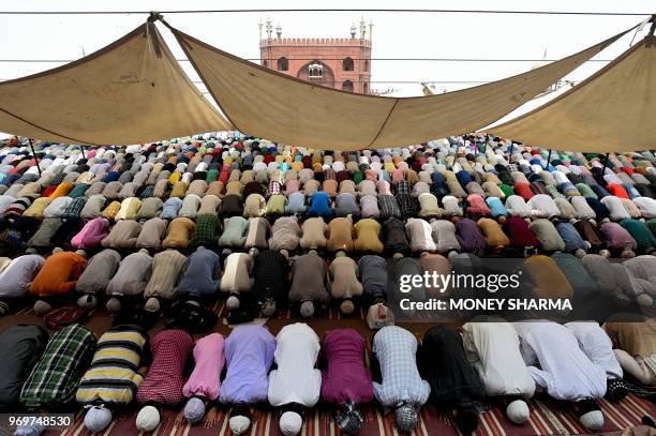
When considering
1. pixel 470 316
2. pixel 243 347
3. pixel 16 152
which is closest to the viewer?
pixel 243 347

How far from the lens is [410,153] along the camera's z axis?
10023 mm

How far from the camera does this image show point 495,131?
229 inches

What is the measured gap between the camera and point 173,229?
18.0ft

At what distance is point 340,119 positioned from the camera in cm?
361

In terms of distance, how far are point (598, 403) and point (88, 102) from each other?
18.3 ft

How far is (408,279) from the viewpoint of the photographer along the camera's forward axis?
14.7ft

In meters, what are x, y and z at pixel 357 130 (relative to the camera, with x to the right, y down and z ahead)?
(0.32, -0.94, 3.83)

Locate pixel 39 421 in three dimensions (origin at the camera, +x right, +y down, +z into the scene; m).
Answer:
(-2.36, 1.66, 2.92)

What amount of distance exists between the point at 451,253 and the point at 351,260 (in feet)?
5.49

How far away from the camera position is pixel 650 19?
9.32 ft

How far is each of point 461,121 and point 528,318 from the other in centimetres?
243

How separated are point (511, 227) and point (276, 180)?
15.4ft

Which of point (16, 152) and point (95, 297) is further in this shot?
point (16, 152)

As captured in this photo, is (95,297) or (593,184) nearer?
(95,297)

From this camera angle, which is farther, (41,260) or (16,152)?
(16,152)

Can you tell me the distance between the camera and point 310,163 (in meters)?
8.91

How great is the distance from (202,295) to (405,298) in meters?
2.50

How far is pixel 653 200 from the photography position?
678 cm

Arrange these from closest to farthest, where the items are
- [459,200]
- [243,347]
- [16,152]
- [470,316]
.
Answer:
[243,347] → [470,316] → [459,200] → [16,152]

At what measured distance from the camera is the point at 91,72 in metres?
3.08

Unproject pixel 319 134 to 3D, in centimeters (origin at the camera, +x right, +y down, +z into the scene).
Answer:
(-9, -94, 402)

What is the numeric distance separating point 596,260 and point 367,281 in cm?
300
